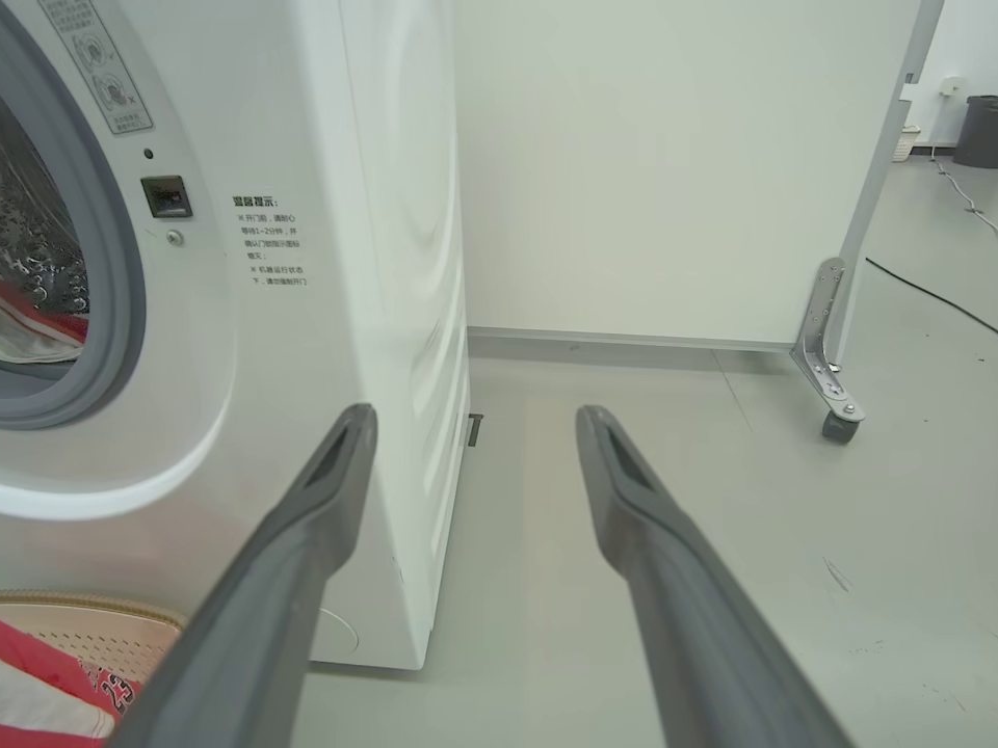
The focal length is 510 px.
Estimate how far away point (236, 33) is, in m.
0.203
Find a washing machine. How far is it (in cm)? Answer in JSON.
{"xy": [172, 159], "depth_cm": 24.9}
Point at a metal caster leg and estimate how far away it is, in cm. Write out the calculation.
Position in the image: (810, 349)
Opposite edges: (815, 282), (834, 441)
Size in the image = √((834 - 815)² + (441 - 282)²) = 160 px
Actual size ≈ 25.2 cm
Distance from the camera = focal length × actual size / size in the image = 510 × 25.2 / 160 = 80.3 cm
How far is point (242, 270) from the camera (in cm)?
26.1
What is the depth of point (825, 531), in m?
0.636
